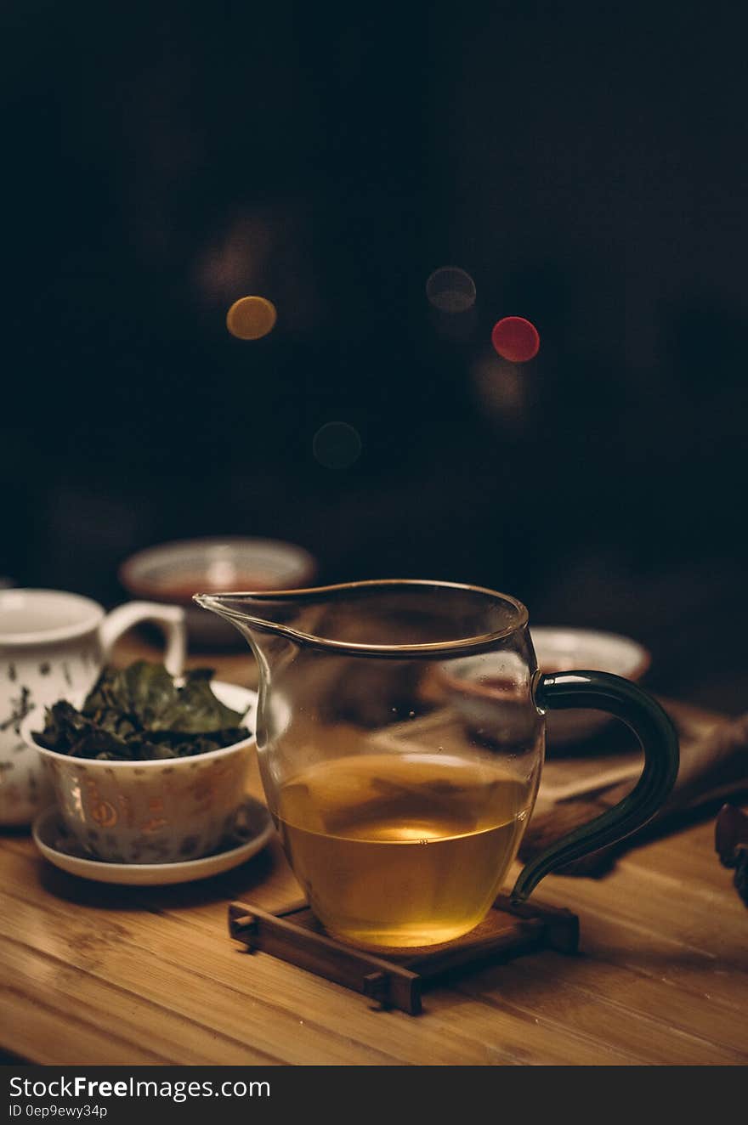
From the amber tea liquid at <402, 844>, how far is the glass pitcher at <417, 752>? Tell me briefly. 36 millimeters
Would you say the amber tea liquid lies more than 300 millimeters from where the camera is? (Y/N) Y.
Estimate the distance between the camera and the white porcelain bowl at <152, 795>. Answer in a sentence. That's 615 millimeters.
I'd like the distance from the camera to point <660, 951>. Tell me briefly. 588 millimeters, roughly.
